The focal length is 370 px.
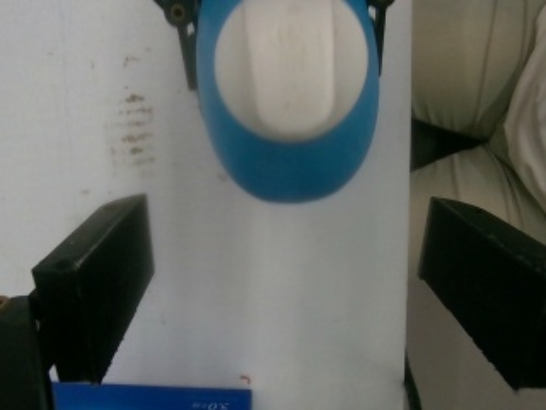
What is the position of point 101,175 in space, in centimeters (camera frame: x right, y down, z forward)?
(-15.3, -2.7, 32.0)

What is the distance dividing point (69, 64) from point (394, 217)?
315 mm

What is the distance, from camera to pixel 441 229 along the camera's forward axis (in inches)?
3.87

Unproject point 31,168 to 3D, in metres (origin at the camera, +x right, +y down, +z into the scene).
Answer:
(-0.219, -0.033, 0.318)

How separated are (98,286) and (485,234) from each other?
83mm

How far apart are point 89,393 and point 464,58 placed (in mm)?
518

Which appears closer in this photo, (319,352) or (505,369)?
(505,369)

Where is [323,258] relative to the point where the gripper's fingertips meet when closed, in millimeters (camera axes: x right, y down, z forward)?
(41, 41, 217)

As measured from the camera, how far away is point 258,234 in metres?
0.33

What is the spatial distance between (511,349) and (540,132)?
0.41 metres

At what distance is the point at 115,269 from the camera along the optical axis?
8.2 cm

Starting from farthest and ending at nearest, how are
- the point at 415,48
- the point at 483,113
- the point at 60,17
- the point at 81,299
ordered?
the point at 483,113, the point at 415,48, the point at 60,17, the point at 81,299

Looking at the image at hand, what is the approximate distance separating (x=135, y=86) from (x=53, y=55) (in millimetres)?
78

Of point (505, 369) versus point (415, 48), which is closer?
point (505, 369)

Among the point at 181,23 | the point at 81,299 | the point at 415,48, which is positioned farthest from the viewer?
the point at 415,48

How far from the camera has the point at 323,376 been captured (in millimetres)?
340

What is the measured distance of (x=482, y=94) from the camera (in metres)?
0.45

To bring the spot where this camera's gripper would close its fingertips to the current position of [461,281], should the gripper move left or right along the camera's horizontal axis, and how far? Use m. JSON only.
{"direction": "right", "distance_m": 0.042}

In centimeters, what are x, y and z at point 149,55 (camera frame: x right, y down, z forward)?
(-10.7, -12.9, 31.1)

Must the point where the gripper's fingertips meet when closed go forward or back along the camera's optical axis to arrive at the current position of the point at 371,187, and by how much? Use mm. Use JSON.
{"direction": "forward", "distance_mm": 212}

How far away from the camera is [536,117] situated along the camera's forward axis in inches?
15.79

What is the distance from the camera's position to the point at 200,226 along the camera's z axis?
1.068ft

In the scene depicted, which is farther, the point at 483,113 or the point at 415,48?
the point at 483,113

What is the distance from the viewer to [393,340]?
339 millimetres

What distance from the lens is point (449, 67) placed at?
43.3 cm

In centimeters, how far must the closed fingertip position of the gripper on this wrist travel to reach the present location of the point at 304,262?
22.3

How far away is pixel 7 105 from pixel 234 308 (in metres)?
0.27
